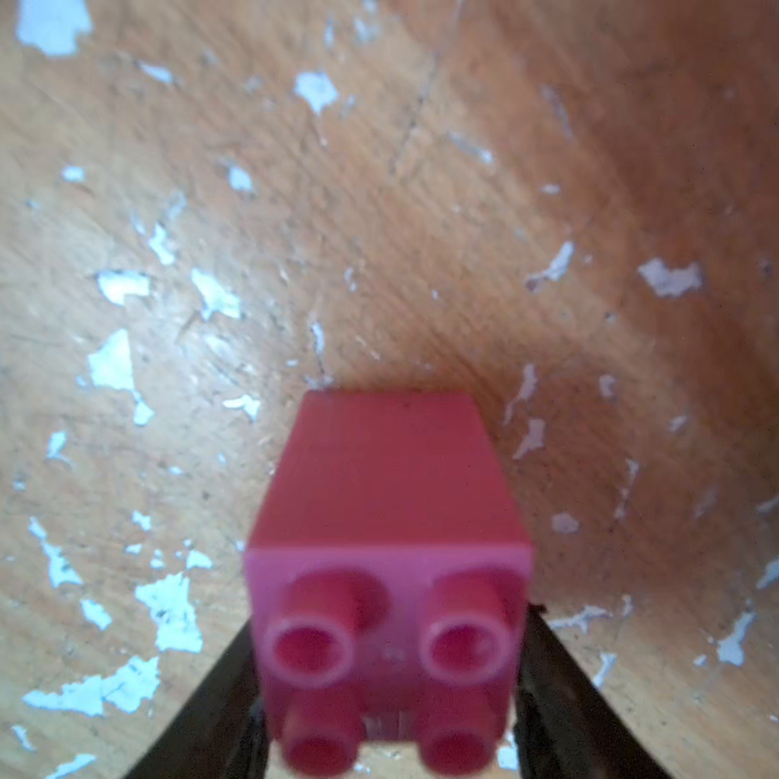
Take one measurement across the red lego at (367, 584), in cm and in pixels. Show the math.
True size ≈ 3.1 cm
Edges: (248, 584), (528, 584)
Size in pixels = 528 - 248 = 280 px
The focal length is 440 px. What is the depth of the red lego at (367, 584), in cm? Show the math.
Distance from the camera = focal length * true size / size in pixels = 440 * 3.1 / 280 = 4.9 cm
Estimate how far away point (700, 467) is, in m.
0.088
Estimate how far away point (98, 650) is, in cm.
10.5
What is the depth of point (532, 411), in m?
0.083
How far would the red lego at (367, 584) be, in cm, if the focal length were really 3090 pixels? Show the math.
Distance from the camera = focal length * true size / size in pixels = 3090 * 3.1 / 280 = 34.2 cm
